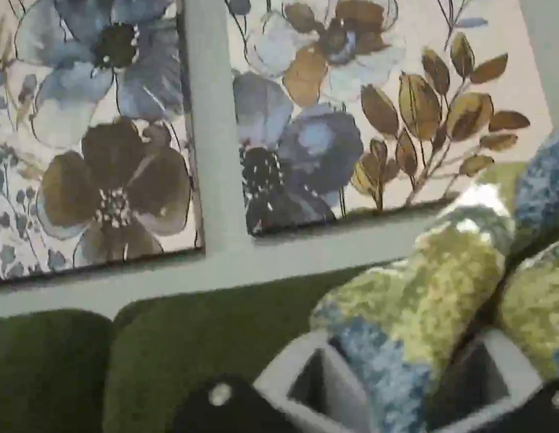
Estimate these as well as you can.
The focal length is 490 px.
Is it more than 200 cm from the camera to the spot at (170, 319)? (Y/N)
N.
How do the spot at (113, 95) and the spot at (285, 320) compare, which is closer to the camera? Use a full sentence.
Depth-wise, of the spot at (113, 95) and the spot at (285, 320), the nearer is the spot at (285, 320).
Please verify whether the lens is less than 53 cm from the spot at (236, 213). (Y/N)
N.
In the actual world, the spot at (236, 213) is how far from the spot at (170, 319)? Use a full sentence.
The vector from the spot at (236, 213) to the spot at (170, 319) has a length of 38.4 cm.
how far is it the spot at (151, 374) to the spot at (357, 48)
Use a full sentence.
The spot at (151, 374) and the spot at (357, 48) are 69.1 cm apart.
Please determine whether the spot at (151, 374) is closer to the camera than the spot at (357, 48). (Y/N)
Y.
What's the z-distance of the spot at (176, 41) from the camera? Use a full sentence.
The spot at (176, 41) lies at roughly 102.6 cm from the camera.
Distance from the spot at (113, 95) to the spot at (285, 320)? Use a full sentence.
The spot at (285, 320) and the spot at (113, 95) are 68.8 cm apart.
